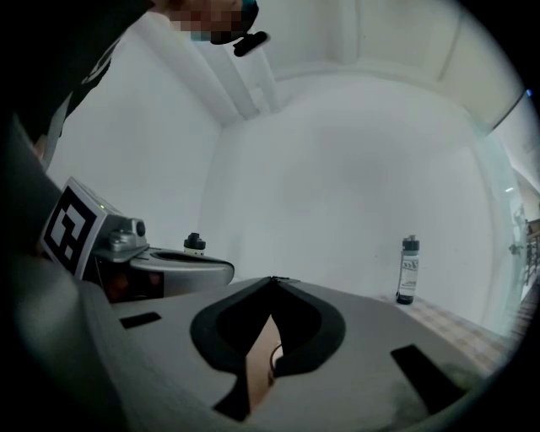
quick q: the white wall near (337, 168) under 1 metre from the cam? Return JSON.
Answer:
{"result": true}
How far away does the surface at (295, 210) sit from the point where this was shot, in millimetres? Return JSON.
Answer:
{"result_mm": 590}
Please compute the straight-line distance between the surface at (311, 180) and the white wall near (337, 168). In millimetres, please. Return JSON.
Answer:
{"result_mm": 149}
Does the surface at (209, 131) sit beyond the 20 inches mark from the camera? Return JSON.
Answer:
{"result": true}
